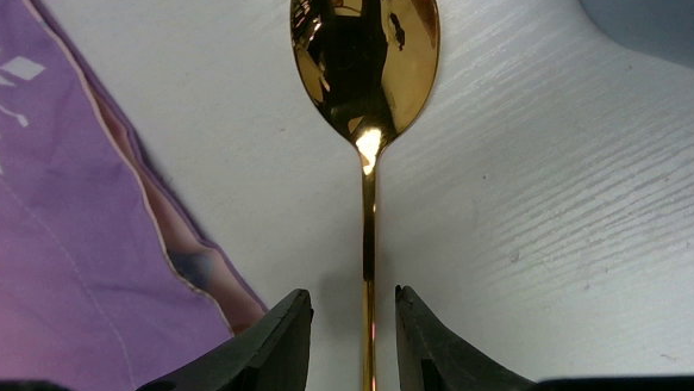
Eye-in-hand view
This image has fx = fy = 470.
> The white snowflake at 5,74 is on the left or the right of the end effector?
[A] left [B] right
[A] left
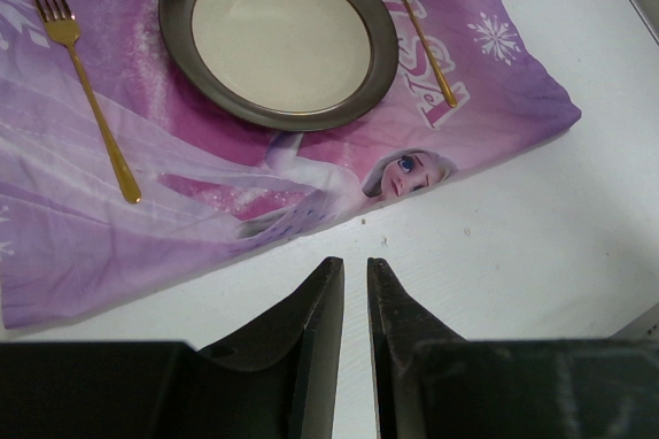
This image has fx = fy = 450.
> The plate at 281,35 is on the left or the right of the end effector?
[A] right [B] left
[B] left
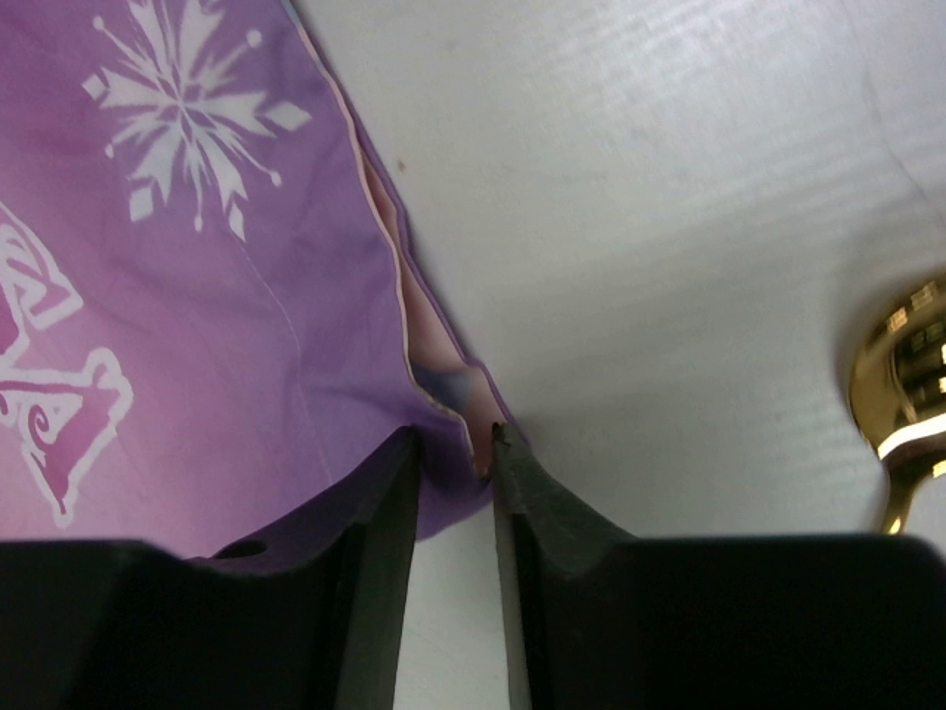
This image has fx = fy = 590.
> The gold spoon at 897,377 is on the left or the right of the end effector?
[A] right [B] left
[A] right
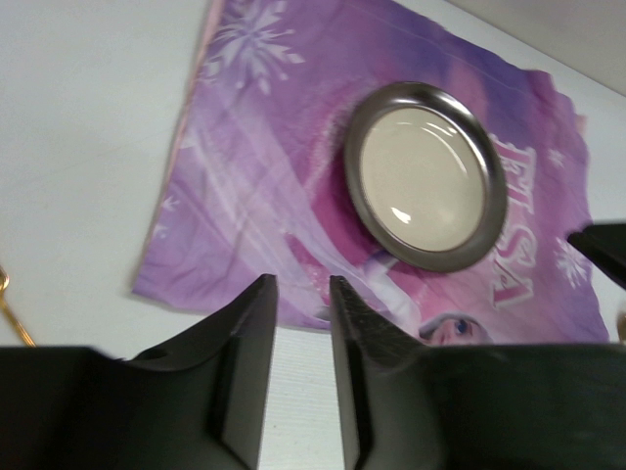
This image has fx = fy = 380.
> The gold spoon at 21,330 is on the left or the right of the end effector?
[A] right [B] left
[B] left
